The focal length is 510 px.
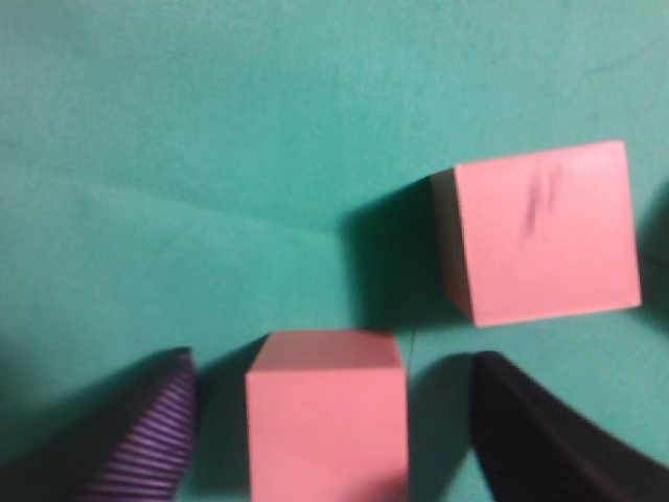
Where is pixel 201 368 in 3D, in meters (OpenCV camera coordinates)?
(-0.034, 0.034, 0.130)

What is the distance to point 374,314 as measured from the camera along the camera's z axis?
0.421 ft

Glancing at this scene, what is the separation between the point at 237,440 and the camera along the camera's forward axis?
13.1 cm

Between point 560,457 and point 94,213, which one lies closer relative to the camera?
point 560,457

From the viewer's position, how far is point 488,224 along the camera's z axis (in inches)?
3.74

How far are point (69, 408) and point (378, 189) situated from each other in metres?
0.097

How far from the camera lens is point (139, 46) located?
0.413 ft

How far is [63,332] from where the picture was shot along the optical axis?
0.428 feet

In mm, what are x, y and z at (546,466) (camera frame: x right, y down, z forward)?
(33, 37, 81)

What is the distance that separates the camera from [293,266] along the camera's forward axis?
12.8 cm

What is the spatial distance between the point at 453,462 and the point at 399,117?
0.287ft

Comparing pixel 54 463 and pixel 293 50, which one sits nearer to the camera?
pixel 54 463

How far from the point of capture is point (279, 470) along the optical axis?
0.327 feet

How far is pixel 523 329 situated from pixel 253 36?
9.8cm

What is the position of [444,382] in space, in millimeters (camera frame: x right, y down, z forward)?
(27, 38, 129)

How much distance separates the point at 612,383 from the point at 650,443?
1.8 centimetres

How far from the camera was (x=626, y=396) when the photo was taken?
0.128 metres

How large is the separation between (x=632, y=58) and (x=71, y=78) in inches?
5.34

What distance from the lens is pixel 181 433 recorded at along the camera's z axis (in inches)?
4.22

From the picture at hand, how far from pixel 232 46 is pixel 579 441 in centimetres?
10.9

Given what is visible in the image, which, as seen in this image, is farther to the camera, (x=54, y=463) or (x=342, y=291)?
(x=342, y=291)
